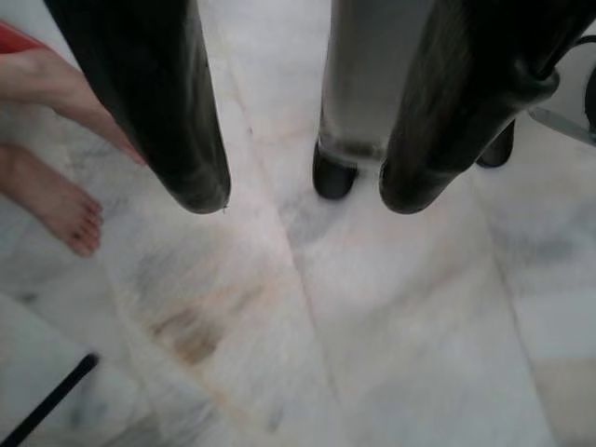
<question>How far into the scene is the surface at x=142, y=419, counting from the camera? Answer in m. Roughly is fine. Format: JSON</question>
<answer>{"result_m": 0.65}</answer>
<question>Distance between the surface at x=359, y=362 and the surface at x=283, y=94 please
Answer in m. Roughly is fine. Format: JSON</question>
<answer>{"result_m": 0.47}</answer>
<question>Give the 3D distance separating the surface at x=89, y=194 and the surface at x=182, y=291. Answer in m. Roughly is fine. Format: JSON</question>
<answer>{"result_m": 0.23}</answer>
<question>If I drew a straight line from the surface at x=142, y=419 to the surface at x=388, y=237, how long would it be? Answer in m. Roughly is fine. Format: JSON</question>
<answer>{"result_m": 0.53}</answer>
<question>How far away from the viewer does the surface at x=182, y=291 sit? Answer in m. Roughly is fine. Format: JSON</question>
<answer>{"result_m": 0.64}</answer>
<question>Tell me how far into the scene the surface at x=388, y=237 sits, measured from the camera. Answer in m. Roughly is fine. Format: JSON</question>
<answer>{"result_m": 0.62}</answer>
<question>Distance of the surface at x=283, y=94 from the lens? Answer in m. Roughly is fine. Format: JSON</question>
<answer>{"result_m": 0.62}</answer>
